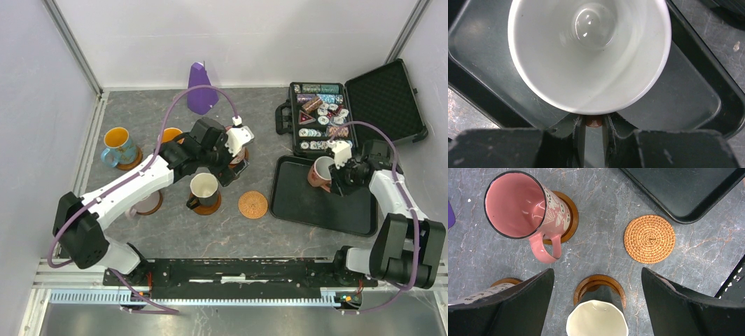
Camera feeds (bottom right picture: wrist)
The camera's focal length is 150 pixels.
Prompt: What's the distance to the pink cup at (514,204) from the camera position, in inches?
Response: 9.6in from the camera.

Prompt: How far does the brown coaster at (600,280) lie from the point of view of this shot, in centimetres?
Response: I'd estimate 30.8cm.

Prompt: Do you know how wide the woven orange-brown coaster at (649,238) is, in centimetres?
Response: 10.1cm

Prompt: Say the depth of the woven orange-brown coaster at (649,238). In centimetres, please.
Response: It's about 29.7cm away.

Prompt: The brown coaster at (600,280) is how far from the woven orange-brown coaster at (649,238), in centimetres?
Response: Best guess: 12.8cm.

